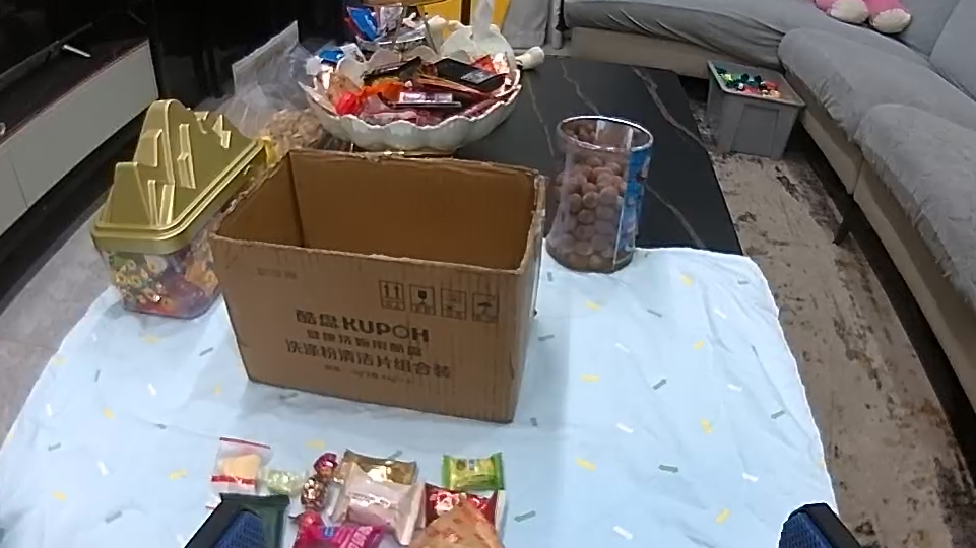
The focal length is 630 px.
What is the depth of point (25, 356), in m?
1.060
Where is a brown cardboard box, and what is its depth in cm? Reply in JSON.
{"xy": [381, 279], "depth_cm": 41.0}
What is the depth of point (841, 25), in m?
1.850
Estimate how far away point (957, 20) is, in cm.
159.2
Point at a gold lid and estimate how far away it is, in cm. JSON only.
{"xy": [189, 164], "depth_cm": 54.3}
